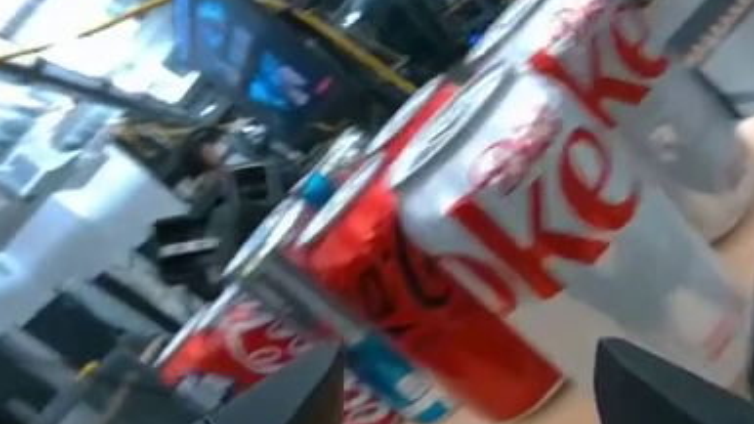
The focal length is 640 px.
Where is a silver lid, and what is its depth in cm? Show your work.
Position in the image: (350, 190)
Edges: (302, 245), (380, 156)
Span in pixels = sqrt((380 - 302)**2 + (245 - 156)**2) = 118 px
True span ~ 5.0 cm
Depth = focal length * true span / span in pixels = 640 * 5.0 / 118 = 27.1 cm
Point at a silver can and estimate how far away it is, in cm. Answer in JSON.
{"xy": [567, 32], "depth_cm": 23.0}
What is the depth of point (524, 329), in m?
0.205
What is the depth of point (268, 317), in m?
0.338
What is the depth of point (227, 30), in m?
1.216
